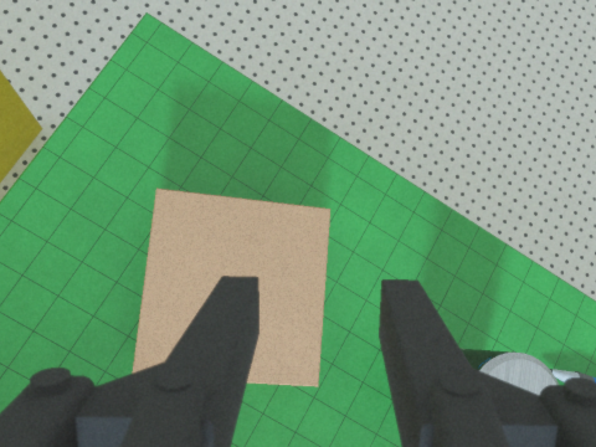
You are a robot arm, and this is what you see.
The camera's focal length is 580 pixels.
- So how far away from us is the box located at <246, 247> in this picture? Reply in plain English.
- I'd say 40.3 cm.
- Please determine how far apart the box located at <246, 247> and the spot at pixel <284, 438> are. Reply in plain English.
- Around 15.3 cm.
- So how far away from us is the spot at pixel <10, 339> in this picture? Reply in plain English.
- Depth: 41.8 cm.
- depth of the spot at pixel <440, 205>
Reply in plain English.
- About 49.6 cm from the camera.
